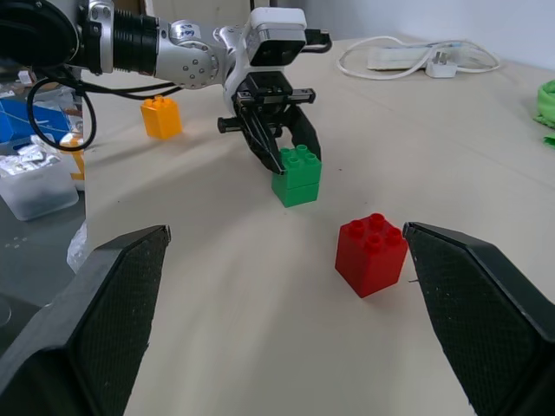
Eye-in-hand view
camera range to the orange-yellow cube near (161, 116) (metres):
0.410
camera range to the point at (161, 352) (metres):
0.200
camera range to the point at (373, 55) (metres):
0.629
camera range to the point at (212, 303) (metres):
0.225
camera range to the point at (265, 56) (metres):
0.291
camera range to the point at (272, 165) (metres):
0.296
